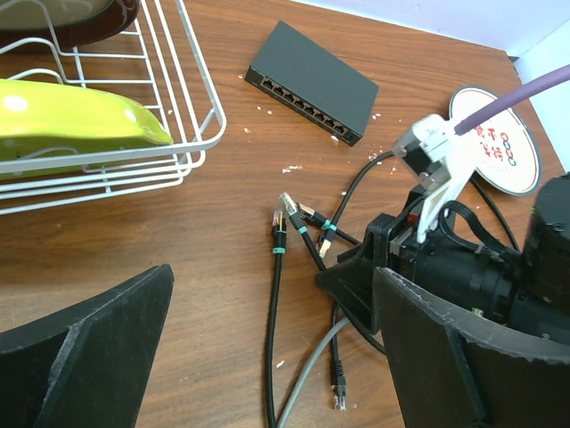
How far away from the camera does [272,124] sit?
0.408 meters

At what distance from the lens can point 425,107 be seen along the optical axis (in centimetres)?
54.2

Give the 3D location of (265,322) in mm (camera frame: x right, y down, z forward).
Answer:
(-23, 98, 323)

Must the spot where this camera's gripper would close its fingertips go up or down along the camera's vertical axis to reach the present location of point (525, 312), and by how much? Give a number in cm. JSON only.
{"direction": "down", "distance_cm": 3.3}

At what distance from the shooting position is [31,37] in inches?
10.39

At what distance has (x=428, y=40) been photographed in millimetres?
619

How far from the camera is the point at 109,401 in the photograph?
0.095 metres

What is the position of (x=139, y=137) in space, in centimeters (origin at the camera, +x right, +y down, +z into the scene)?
(-7.7, -4.0, 17.6)

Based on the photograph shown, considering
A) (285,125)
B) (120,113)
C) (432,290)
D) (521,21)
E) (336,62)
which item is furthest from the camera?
(521,21)

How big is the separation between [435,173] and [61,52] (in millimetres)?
340

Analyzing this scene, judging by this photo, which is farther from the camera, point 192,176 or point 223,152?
point 223,152

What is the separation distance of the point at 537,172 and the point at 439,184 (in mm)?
475

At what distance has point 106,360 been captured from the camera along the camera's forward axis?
3.70 inches

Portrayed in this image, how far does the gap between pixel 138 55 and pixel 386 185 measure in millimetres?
322

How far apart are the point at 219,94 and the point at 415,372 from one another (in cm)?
36.4

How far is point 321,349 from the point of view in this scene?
12.71 inches

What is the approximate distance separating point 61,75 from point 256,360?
1.027 ft

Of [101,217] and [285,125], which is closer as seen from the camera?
[101,217]

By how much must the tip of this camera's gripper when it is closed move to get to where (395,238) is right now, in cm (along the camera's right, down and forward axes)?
(8.2, -0.9, 9.7)

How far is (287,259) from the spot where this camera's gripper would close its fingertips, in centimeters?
20.7

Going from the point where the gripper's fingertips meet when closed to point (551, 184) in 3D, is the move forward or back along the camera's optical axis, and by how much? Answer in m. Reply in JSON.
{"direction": "forward", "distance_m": 0.026}

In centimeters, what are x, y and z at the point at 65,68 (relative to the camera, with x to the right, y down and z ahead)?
(-20.9, -13.7, 31.8)

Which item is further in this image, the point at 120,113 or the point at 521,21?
the point at 521,21

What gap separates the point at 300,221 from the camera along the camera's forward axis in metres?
0.342

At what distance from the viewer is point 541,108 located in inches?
29.17

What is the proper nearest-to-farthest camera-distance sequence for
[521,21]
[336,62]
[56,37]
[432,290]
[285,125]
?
[432,290] < [56,37] < [285,125] < [336,62] < [521,21]

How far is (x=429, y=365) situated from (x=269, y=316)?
24.5 cm
